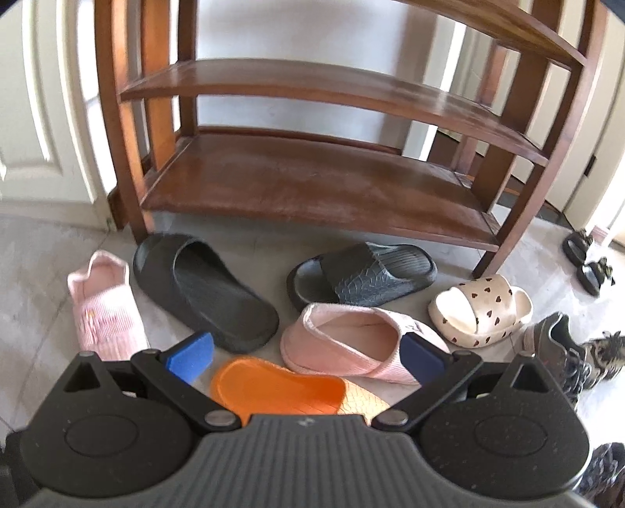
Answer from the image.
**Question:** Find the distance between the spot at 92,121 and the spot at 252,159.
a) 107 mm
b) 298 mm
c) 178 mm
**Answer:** b

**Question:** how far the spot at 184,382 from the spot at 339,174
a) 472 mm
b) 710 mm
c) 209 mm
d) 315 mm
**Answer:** a

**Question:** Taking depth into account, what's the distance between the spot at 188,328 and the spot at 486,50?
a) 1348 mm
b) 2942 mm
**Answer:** a

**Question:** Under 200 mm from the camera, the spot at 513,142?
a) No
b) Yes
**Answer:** a

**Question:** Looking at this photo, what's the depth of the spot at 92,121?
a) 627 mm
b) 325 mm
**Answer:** b

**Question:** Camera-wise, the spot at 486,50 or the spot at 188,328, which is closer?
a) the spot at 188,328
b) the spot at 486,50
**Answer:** a

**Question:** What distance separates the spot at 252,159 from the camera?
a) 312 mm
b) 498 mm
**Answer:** b

